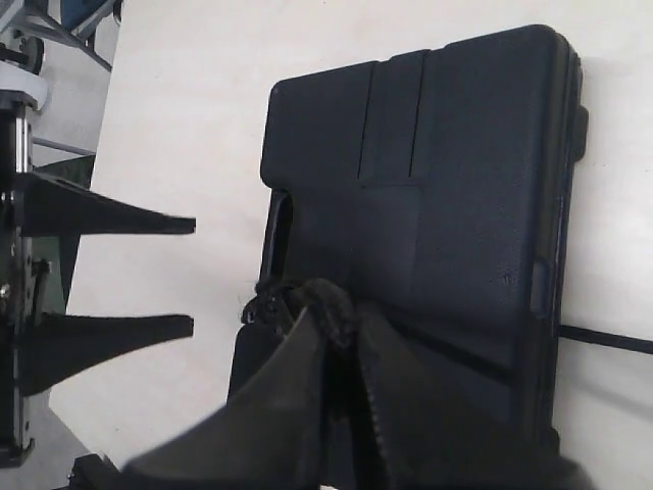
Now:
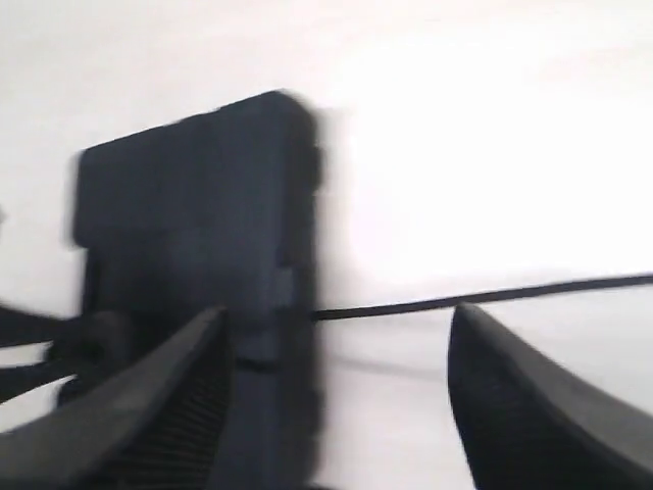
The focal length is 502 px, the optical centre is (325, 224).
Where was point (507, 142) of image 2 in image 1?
out of view
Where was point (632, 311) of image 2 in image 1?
out of view
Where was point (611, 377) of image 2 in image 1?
out of view
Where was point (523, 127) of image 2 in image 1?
out of view
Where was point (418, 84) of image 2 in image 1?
out of view
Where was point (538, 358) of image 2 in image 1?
on the gripper
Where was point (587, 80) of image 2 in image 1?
out of view
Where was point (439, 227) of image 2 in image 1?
out of view
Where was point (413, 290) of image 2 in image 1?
out of view
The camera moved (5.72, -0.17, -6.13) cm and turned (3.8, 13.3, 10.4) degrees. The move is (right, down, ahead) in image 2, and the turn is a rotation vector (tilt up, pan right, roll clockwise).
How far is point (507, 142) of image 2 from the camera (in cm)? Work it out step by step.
Same point in image 1: out of view, so can't triangulate
Depth by eye ~ 31.9 cm
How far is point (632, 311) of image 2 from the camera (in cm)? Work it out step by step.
Same point in image 1: out of view, so can't triangulate
Depth by eye ~ 28.1 cm
